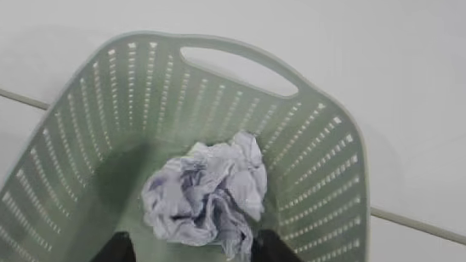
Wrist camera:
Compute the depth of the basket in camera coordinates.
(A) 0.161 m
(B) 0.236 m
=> B
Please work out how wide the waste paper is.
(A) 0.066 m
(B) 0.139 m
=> A
